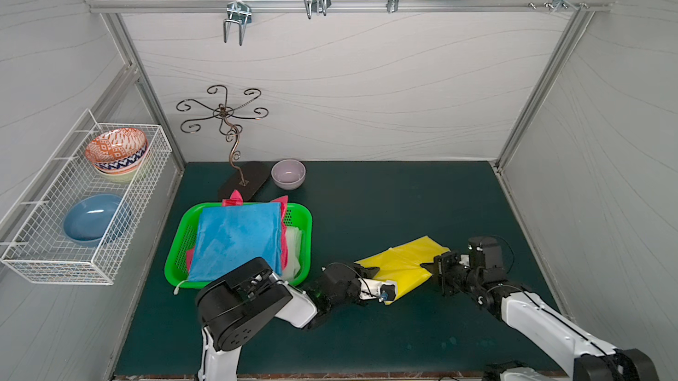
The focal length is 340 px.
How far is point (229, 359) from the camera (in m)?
0.571
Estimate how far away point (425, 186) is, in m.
1.185
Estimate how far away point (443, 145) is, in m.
1.211
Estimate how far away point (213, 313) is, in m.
0.497
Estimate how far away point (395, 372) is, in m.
0.800
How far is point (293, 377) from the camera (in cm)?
79.2
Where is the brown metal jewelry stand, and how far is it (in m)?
(231, 130), 0.985 m
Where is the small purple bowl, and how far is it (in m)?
(289, 175), 1.161 m
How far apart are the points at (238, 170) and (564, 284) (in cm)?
103.8
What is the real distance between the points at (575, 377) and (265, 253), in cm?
67.9
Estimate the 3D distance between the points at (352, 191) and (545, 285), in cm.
63.3
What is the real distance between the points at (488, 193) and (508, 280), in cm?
56.8
